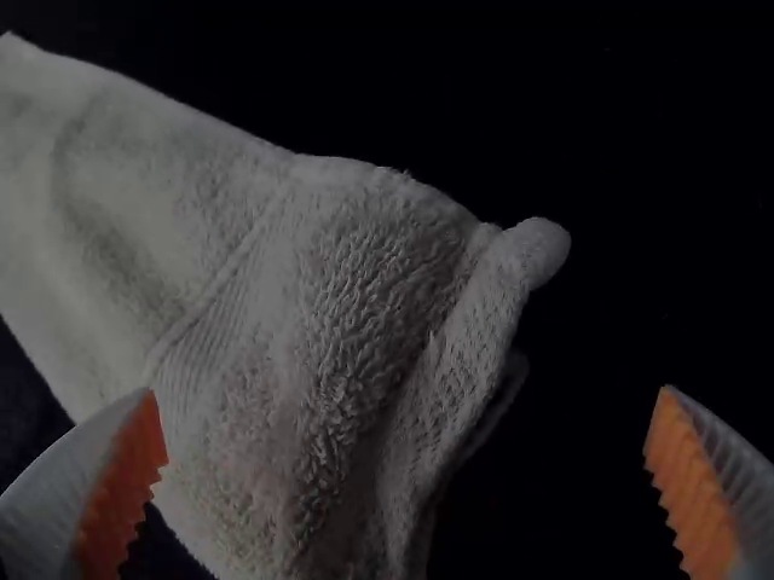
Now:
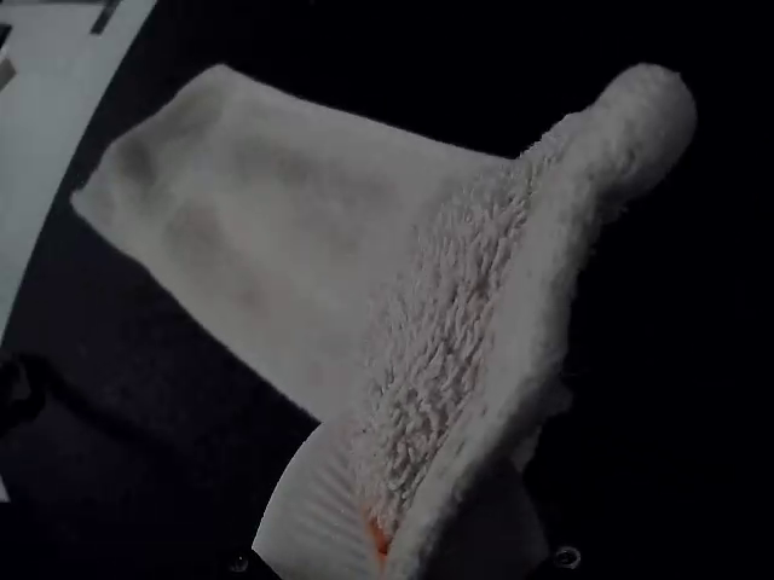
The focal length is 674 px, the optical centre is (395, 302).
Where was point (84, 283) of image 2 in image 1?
out of view
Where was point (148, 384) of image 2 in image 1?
out of view
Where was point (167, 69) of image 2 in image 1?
out of view
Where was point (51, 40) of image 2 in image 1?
out of view
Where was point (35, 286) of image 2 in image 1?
out of view
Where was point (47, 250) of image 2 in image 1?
out of view
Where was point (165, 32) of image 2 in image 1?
out of view
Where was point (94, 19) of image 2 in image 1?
out of view
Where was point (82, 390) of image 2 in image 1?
out of view
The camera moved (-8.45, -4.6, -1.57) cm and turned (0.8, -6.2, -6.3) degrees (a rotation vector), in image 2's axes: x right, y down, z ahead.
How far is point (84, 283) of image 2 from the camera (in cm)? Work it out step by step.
Same point in image 1: out of view, so can't triangulate
Depth by eye: about 42.9 cm
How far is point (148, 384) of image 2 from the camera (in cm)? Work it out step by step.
Same point in image 1: out of view, so can't triangulate
Depth by eye: about 35.3 cm
